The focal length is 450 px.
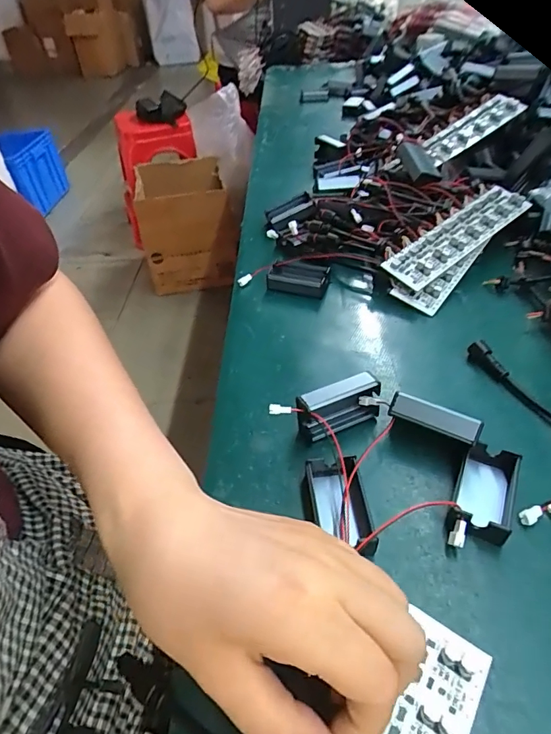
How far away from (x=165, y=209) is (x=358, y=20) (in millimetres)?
686

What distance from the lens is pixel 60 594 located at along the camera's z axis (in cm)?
24.6

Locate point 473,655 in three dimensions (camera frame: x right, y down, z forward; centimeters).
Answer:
(8.5, 12.5, 19.4)

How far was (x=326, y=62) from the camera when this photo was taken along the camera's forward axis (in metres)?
1.16

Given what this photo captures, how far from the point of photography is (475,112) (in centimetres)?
51.5

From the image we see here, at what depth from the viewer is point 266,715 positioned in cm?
15.7

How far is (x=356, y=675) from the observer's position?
0.493 feet

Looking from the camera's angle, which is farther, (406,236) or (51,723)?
(406,236)

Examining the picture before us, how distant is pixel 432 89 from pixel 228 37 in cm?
138.5

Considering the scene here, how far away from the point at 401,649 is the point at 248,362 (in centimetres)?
21.7

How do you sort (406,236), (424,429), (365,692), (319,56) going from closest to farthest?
(365,692), (424,429), (406,236), (319,56)

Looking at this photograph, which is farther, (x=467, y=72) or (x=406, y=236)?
(x=467, y=72)

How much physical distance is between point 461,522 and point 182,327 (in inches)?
59.19

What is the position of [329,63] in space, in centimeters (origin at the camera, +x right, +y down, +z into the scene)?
(13.6, -75.8, 112.6)

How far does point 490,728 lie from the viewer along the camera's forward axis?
0.596ft

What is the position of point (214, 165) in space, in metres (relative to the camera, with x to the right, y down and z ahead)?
(-0.213, -0.702, 1.571)

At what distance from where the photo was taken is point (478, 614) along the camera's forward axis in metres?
0.21

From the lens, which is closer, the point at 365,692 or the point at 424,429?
the point at 365,692

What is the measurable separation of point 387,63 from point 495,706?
94.5 centimetres

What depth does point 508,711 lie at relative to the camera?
185mm

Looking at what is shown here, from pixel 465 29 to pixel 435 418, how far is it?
1.23 m

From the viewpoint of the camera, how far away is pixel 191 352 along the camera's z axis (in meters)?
1.65

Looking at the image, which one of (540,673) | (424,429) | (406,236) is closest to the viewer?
(540,673)
